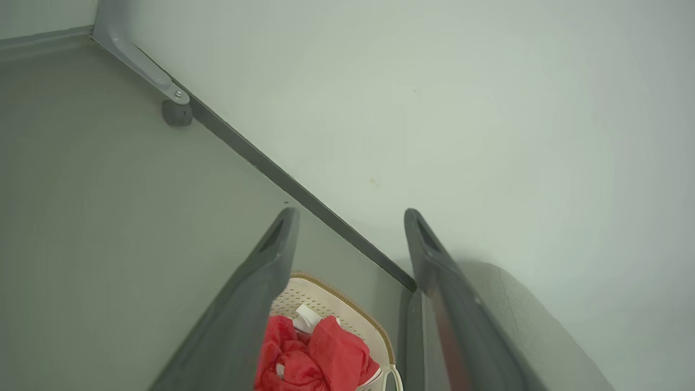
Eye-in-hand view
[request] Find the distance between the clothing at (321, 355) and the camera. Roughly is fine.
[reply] 41 centimeters
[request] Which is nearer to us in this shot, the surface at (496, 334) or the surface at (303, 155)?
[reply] The surface at (496, 334)
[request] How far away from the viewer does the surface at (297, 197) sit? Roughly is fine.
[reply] 72 centimeters
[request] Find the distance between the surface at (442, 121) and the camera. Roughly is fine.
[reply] 53 centimeters
